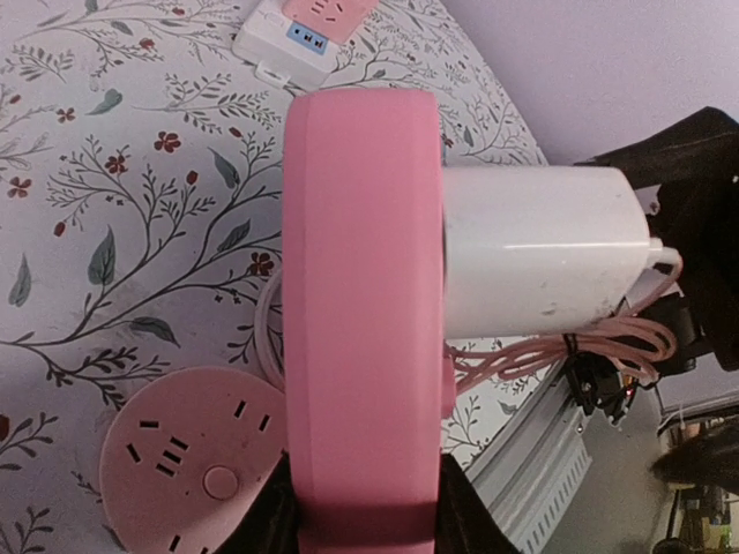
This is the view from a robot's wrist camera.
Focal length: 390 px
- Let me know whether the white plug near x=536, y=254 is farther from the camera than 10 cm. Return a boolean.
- False
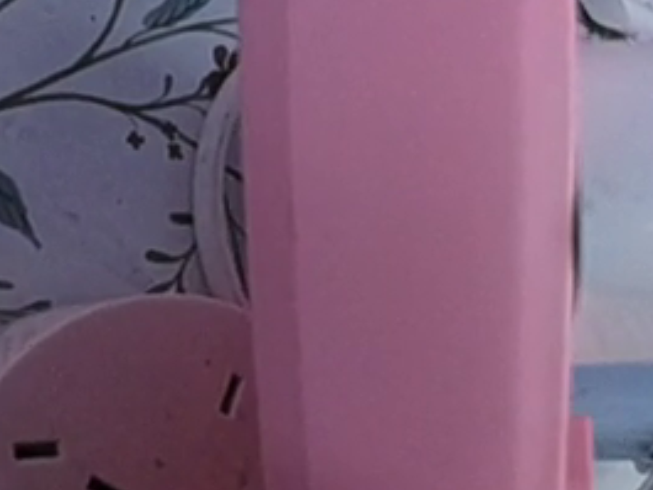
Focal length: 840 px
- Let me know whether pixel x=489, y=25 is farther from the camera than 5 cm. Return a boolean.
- True
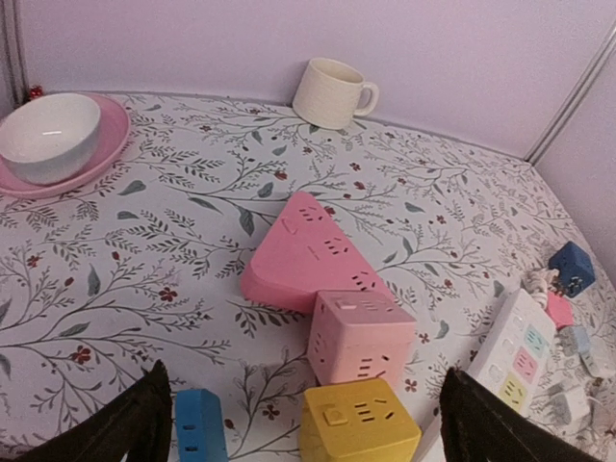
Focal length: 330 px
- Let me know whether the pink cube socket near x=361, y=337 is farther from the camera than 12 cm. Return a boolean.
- True
